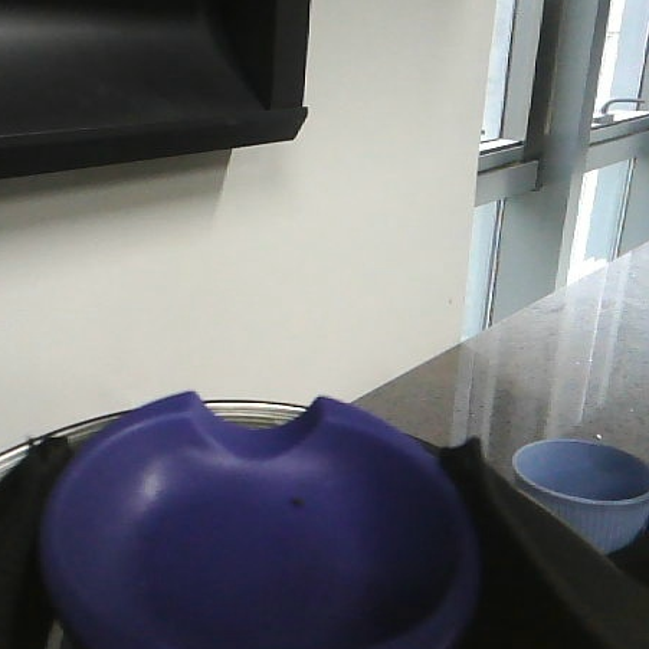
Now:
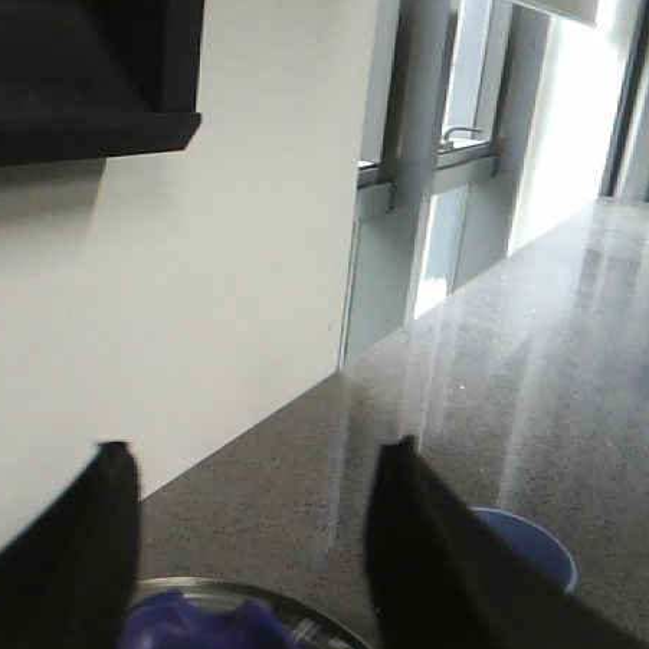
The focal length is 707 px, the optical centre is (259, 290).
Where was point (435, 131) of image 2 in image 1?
[587, 105]
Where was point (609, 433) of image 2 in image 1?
out of view
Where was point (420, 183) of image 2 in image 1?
[570, 159]
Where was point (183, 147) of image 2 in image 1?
[293, 137]
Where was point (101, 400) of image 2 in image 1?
[231, 355]
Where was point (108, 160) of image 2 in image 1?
[233, 151]
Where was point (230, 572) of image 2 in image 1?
hidden
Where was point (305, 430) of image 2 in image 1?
[422, 396]
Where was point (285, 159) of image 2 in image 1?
[399, 142]
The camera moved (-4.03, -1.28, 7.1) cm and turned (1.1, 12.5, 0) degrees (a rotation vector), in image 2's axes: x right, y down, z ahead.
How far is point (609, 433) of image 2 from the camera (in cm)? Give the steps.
In image 1: out of view, so can't triangulate
Depth ≈ 77.6 cm
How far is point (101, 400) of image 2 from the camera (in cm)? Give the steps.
In image 1: (231, 355)
Lens distortion: small
With the camera's turn undone = (231, 355) rotated by (-1.1, -12.5, 0) degrees = (72, 371)
Disparity in x = 72 - 101 = -29 px
Pixels from centre = 72 - 259 = -187 px
Depth = (focal length × move right - pixels from centre × move ahead) / disparity = (707 × (-4.03) - (-187) × 7.1) / (-29) = (-2849.21 - (-1327.7)) / (-29) = -1521.51 / (-29) = 52.5 cm
